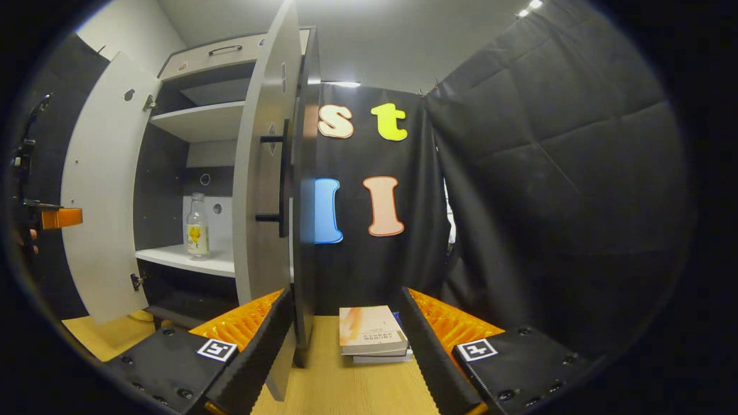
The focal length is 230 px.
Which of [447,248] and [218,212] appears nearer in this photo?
[218,212]

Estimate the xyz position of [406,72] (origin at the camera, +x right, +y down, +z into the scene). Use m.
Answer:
(0.300, -1.095, 1.332)

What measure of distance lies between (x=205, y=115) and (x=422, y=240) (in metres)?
1.063

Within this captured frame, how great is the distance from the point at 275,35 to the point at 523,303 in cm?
102.3

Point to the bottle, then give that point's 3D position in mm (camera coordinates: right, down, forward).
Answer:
(197, 228), at (-444, 69, 464)

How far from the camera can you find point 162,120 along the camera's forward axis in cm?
42.6

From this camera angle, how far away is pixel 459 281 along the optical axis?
968 mm

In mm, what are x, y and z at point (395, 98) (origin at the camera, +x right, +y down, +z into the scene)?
(179, -740, 1212)

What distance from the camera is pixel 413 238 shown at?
1070 mm

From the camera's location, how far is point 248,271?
7.45 inches

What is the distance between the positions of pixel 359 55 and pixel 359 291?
1649 millimetres

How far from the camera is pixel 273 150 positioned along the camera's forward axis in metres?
0.280

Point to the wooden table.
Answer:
(331, 396)

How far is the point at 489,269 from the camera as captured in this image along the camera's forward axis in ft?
2.523

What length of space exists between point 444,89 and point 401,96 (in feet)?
0.965

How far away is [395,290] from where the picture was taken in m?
1.017

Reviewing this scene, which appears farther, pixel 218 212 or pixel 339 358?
pixel 218 212

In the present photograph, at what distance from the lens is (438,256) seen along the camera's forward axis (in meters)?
1.074

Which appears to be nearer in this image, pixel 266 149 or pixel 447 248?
pixel 266 149
